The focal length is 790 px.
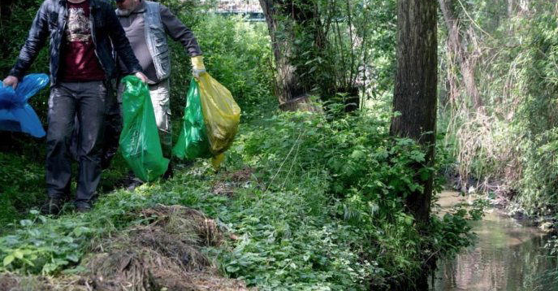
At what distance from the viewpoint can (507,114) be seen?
461 inches

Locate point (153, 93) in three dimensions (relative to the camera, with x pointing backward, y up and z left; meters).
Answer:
(-7.66, 0.50, 1.21)

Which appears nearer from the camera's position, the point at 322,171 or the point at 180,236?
the point at 180,236

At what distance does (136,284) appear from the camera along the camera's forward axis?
3839 millimetres

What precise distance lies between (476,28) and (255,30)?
1502 centimetres

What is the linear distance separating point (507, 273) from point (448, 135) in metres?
3.89

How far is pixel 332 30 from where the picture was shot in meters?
9.57

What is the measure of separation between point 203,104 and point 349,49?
9.49 feet

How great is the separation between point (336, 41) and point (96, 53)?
12.3ft

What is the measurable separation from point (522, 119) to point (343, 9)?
3.41 meters

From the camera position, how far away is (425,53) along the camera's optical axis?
8.00 meters

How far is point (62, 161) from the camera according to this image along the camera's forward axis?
6.44 metres

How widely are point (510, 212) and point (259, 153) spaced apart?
577cm

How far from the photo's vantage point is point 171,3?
43.2 ft

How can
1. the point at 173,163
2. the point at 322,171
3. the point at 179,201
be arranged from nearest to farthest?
the point at 179,201
the point at 322,171
the point at 173,163

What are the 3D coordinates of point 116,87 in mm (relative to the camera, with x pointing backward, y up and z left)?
(-7671, 559, 1561)

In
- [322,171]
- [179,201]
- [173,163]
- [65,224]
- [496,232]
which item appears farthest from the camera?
[496,232]

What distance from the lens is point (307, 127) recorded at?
7.69 metres

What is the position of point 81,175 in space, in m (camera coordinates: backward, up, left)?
(-6.48, -0.24, 1.60)

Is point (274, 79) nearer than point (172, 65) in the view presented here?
Yes

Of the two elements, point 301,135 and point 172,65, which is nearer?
point 301,135

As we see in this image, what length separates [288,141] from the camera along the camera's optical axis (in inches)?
300

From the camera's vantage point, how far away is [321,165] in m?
7.43
